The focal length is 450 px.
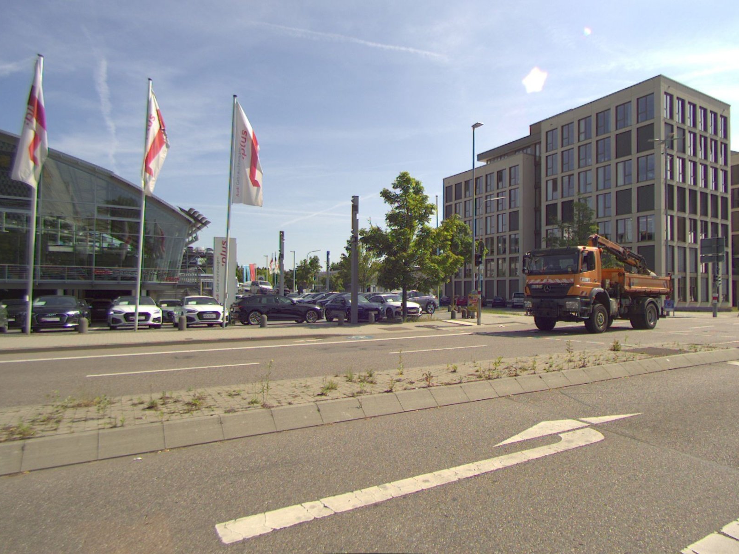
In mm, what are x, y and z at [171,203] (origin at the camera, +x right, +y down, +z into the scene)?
(-14260, -5075, 32885)

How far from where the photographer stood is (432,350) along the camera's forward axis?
10329 mm

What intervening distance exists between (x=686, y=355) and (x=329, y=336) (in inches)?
363

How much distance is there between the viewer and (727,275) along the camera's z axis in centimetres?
6120

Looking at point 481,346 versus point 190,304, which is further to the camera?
point 190,304

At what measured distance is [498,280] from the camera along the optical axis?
7485cm

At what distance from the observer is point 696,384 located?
657 cm

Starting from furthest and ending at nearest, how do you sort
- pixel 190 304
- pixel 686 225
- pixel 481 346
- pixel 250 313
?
1. pixel 686 225
2. pixel 250 313
3. pixel 190 304
4. pixel 481 346

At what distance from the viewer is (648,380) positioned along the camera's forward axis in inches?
269

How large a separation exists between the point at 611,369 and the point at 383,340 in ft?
21.8

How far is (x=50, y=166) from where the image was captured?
3283 centimetres

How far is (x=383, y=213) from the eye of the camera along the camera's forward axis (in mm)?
21109

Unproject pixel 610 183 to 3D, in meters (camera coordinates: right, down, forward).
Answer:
(30.94, -11.48, 57.99)

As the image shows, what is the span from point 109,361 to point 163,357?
1001mm

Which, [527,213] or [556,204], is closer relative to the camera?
[556,204]

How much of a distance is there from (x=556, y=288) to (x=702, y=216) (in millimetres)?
55318

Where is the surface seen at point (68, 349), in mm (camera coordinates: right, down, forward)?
(-7459, 1719, 11336)

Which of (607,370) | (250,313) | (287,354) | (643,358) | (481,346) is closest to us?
(607,370)

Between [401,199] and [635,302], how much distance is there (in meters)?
10.8

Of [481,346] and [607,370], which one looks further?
[481,346]

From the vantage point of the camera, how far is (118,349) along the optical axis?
1114 cm

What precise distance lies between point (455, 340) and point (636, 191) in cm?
5351

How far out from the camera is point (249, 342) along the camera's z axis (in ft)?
41.5
